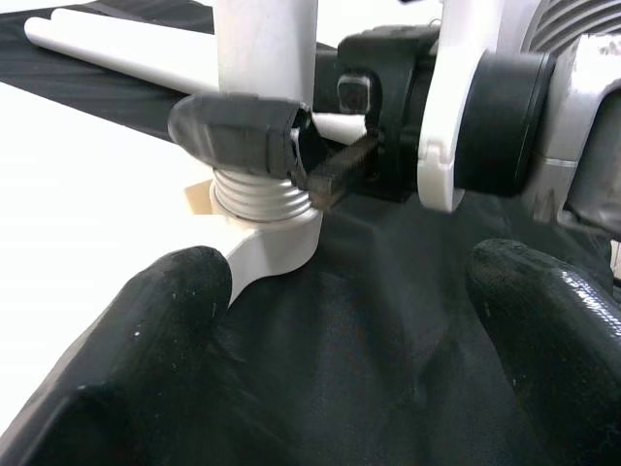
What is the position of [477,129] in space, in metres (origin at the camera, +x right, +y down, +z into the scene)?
(0.044, -0.027, 0.105)

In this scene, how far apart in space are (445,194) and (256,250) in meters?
0.08

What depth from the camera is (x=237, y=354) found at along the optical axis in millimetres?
148

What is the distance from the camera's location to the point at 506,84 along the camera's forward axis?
103 mm

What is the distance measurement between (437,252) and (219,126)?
12.6cm

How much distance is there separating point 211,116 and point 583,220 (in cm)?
11.4

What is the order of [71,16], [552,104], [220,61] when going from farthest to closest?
[71,16] → [220,61] → [552,104]

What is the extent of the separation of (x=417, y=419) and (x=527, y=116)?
0.337 feet

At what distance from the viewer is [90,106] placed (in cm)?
27.7

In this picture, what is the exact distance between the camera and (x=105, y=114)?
10.62 inches

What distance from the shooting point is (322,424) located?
132mm

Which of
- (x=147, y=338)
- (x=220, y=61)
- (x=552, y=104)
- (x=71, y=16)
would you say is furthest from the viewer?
(x=71, y=16)

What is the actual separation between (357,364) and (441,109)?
0.10 metres

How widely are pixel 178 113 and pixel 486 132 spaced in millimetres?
98

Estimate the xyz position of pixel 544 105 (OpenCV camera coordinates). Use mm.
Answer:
(60, -33, 102)

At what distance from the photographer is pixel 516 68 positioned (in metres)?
0.10

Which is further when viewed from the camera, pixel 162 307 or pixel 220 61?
pixel 220 61

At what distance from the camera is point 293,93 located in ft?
0.45

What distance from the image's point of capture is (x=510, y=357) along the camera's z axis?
7.6 cm

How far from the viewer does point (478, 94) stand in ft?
0.34

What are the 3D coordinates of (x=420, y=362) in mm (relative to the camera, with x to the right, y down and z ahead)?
(41, 50, 152)

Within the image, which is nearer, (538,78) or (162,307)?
(162,307)

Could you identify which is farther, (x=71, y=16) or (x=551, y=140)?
(x=71, y=16)
